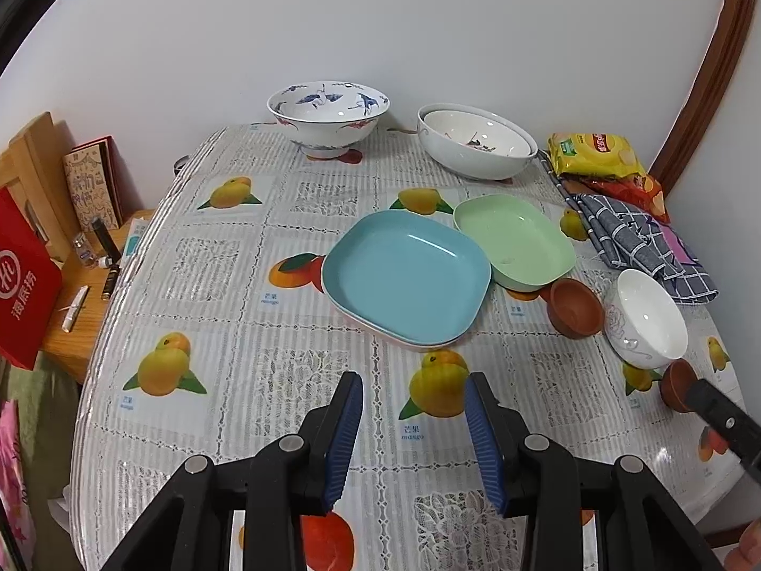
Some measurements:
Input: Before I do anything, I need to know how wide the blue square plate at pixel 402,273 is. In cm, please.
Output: roughly 15 cm
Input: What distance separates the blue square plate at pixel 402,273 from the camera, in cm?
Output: roughly 32 cm
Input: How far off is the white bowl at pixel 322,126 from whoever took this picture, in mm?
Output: roughly 357 mm
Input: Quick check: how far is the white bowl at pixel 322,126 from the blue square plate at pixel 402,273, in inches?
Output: roughly 9 in
